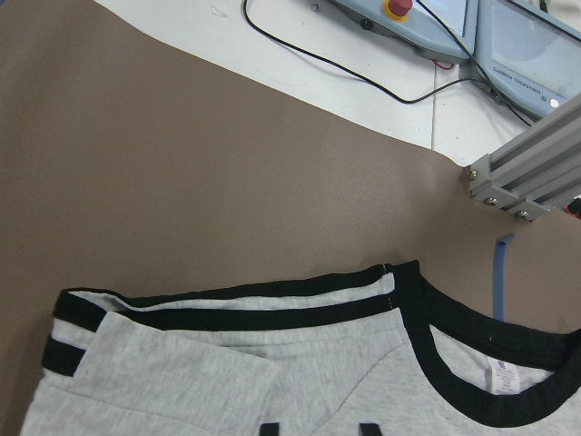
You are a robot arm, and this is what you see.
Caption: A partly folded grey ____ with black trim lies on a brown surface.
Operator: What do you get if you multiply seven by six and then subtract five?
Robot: Thirty-seven
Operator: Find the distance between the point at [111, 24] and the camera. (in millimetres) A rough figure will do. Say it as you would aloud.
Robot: two hundred ninety-five millimetres
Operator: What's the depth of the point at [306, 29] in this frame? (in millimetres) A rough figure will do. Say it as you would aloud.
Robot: five hundred nineteen millimetres
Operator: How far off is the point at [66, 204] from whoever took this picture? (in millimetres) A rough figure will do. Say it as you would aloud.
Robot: two hundred forty millimetres
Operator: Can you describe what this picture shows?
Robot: A grey garment with black trim lies partly folded on a brown surface, with a metal frame piece, a black cable and some pale devices near the top right.
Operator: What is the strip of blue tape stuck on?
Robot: The strip of blue tape is on the brown surface.
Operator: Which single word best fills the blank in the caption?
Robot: Shirt
